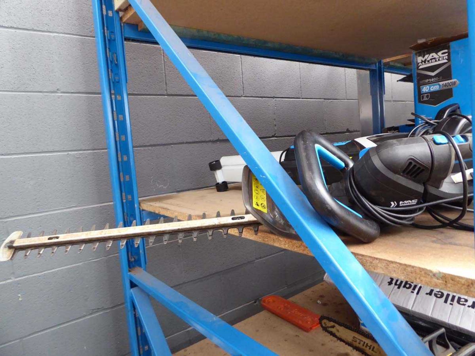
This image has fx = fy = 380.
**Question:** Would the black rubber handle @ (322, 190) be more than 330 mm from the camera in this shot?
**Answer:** Yes.

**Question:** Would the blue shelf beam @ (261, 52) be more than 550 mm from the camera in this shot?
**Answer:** Yes.

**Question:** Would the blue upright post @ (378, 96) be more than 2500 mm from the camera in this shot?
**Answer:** No.

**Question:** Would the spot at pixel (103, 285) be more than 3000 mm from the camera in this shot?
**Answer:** No.

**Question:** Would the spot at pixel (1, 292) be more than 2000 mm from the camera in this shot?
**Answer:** No.

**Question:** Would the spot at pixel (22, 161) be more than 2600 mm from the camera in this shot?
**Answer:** No.

